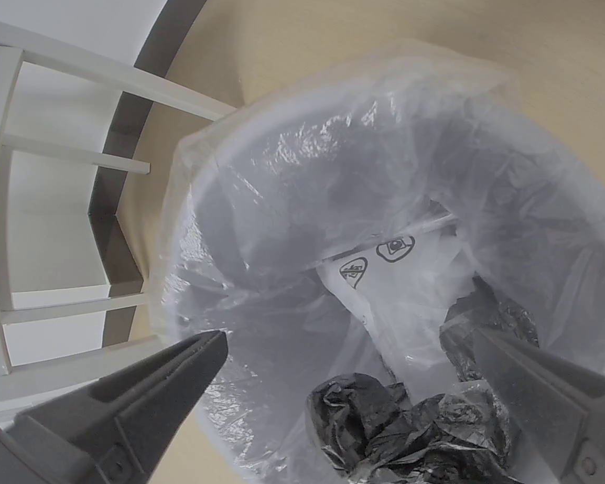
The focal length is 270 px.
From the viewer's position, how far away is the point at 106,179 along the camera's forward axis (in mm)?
710

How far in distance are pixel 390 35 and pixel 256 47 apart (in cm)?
27.4

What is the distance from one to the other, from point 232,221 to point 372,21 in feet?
1.222

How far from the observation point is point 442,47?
25.6 centimetres

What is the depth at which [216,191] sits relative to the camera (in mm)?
130

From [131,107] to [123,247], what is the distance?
39.5 cm

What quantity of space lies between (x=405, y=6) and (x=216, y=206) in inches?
15.16

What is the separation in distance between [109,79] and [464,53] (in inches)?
17.42

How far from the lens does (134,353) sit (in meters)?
0.284

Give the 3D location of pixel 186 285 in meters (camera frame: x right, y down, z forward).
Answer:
(-0.063, 0.024, 0.146)

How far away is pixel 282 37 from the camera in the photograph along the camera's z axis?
40.3 centimetres

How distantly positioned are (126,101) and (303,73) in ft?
1.750

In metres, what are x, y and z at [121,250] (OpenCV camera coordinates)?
(-0.533, 0.038, 0.739)

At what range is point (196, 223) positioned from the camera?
13.8 cm

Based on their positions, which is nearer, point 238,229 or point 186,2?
point 238,229

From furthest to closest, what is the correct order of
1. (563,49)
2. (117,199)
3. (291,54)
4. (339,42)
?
(117,199) > (291,54) > (339,42) > (563,49)

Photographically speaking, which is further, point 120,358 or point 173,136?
point 173,136

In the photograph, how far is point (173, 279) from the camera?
0.475 feet

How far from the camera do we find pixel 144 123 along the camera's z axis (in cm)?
68.2

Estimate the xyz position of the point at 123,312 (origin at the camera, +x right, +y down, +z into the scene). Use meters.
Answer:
(-0.506, 0.207, 0.708)

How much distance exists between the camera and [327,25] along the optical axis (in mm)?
349

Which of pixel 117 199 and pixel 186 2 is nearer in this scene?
pixel 186 2

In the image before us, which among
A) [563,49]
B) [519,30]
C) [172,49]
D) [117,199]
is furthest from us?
[117,199]
